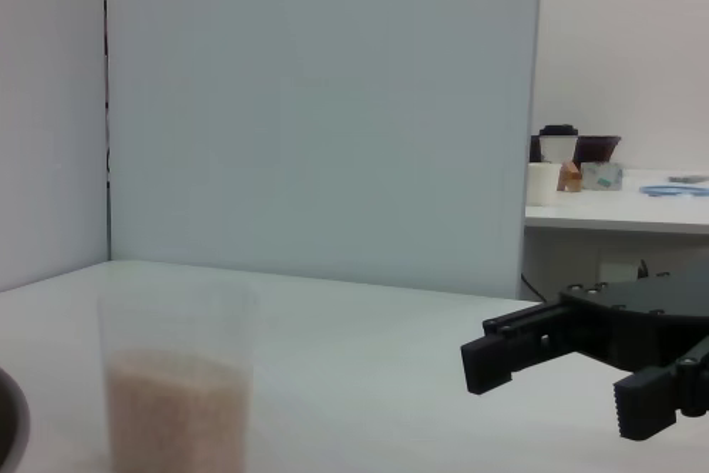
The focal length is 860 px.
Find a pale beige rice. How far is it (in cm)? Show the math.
Pixel: (180, 415)
Edge pixels: (108, 417), (246, 425)
Span in the image = sqrt((246 - 108)**2 + (425 - 417)**2) = 138 px
Real span ~ 5.9 cm
Depth = focal length * real span / span in the image = 860 * 5.9 / 138 = 36.8 cm
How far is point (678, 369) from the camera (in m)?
0.267
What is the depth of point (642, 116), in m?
2.167
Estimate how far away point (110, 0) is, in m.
0.834
